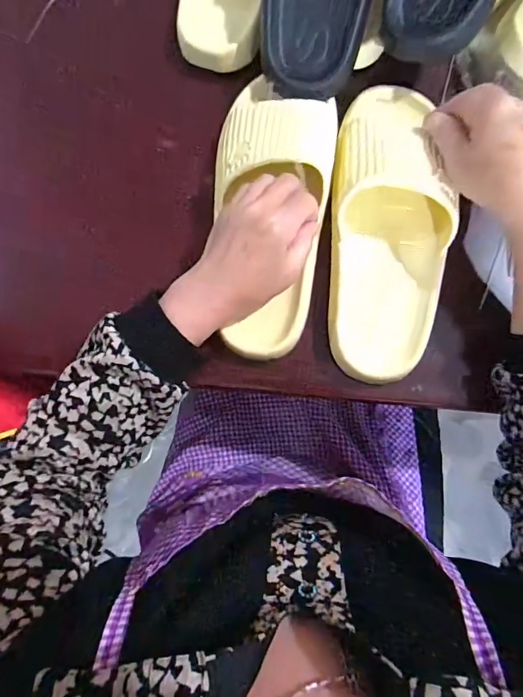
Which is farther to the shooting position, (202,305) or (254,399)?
(254,399)

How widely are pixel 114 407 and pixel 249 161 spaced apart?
0.224 meters

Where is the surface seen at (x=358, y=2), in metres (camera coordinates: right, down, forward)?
(0.082, -0.292, 0.360)

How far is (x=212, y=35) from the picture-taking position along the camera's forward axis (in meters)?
0.411

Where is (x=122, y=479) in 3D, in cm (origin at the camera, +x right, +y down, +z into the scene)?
(-35.4, 33.3, 108.6)

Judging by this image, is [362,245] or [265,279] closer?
[265,279]

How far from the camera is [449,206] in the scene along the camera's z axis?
0.340 m

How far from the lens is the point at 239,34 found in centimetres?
41.0

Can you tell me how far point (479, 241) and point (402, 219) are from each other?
0.246ft

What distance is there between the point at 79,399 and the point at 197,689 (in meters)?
0.219

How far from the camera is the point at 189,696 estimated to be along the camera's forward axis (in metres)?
0.168

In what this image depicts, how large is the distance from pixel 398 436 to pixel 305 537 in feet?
1.184

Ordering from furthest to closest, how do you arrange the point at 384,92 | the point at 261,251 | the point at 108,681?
1. the point at 384,92
2. the point at 261,251
3. the point at 108,681

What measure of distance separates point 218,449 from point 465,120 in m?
0.469

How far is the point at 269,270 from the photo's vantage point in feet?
1.055

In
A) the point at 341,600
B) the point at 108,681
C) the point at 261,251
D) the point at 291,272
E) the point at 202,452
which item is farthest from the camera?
the point at 202,452

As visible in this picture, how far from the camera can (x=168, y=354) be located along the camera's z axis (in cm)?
60.9

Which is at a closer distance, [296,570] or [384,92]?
[296,570]

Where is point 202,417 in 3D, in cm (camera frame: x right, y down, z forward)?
(-8.5, 9.9, 61.0)

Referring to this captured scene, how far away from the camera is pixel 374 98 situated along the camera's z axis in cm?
39.0

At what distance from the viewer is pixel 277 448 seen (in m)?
0.590

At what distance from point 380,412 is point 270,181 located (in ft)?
1.316

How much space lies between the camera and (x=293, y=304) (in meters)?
0.375
